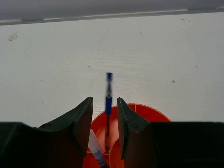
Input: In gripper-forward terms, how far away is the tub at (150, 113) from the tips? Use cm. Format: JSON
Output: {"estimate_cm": 1.7}
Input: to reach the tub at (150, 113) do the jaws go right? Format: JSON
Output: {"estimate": true}
